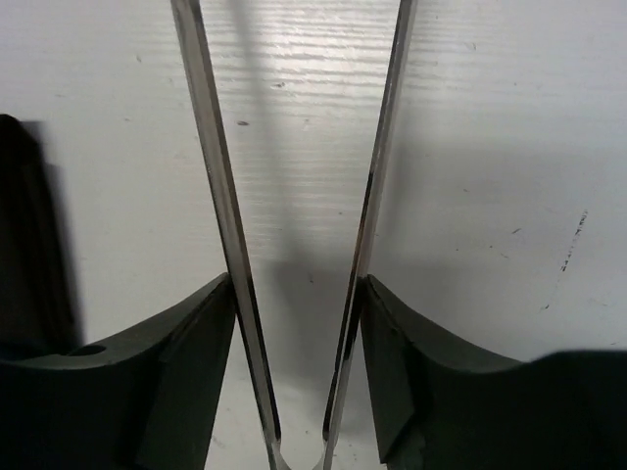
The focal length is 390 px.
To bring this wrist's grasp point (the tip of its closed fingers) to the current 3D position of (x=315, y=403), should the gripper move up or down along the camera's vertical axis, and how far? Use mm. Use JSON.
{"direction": "down", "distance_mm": 67}

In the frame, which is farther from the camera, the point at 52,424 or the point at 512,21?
the point at 512,21

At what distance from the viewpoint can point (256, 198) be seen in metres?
0.169

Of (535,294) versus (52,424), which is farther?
(535,294)

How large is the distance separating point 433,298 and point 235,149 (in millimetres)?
108

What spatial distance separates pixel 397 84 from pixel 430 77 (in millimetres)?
13

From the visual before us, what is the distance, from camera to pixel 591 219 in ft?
0.493

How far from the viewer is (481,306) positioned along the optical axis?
0.550 ft

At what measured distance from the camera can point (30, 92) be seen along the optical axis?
171 millimetres

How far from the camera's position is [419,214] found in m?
0.160

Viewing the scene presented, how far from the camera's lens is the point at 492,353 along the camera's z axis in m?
0.078

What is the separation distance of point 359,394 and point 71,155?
179mm

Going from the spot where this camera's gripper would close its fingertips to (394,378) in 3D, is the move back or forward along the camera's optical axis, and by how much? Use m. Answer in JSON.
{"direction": "back", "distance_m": 0.059}

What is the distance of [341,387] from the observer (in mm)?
188

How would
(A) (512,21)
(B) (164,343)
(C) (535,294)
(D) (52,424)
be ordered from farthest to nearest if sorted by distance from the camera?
(C) (535,294)
(A) (512,21)
(B) (164,343)
(D) (52,424)

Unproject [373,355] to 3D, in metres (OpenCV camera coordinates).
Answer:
(0.019, 0.037, 0.122)

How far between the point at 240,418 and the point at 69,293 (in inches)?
4.43

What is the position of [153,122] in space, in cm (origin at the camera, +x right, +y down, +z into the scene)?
(-7.0, -5.1, 16.6)

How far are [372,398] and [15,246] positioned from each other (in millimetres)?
178

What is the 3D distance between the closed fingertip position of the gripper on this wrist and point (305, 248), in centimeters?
2.6

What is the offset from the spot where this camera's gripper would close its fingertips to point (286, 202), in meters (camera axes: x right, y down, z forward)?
(-0.006, -0.033, 0.018)

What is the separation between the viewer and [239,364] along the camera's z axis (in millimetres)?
196

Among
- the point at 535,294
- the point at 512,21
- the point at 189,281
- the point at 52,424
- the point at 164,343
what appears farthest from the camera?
the point at 189,281

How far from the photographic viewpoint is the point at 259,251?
17.6cm

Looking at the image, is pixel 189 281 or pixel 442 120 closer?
pixel 442 120

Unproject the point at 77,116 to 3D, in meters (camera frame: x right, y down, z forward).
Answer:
(-0.106, -0.056, 0.171)

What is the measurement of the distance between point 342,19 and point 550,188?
104 mm
